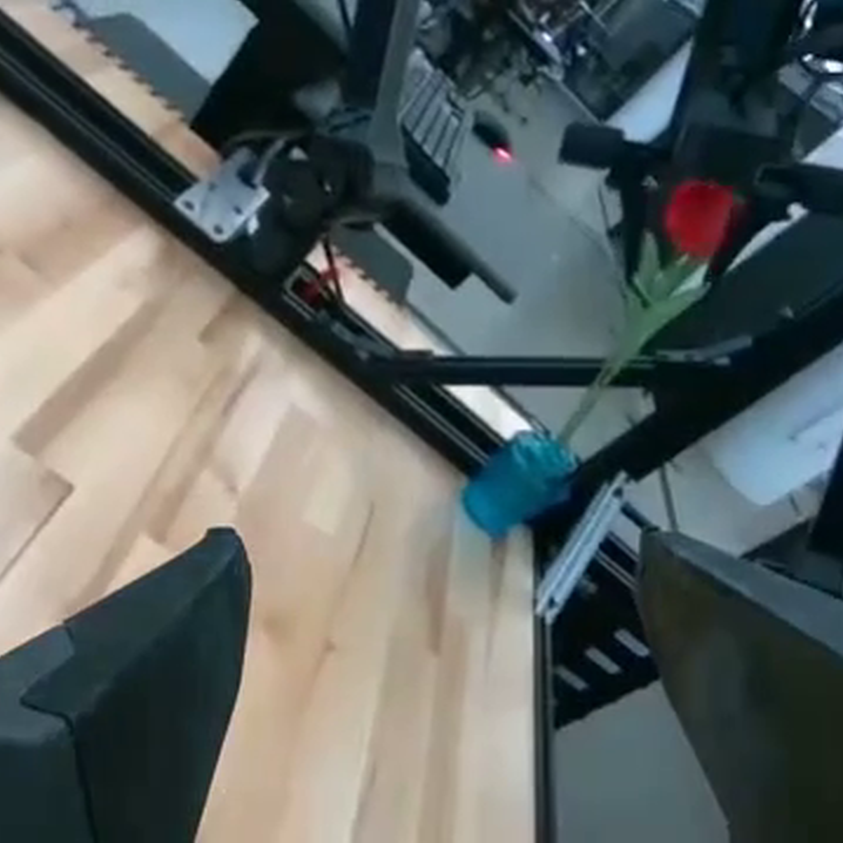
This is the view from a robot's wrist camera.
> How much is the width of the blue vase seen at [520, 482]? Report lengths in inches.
Approximately 2.5 inches
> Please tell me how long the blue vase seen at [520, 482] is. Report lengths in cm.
Approximately 10.3 centimeters
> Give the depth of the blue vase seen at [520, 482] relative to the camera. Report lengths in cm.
Approximately 67.2 centimeters
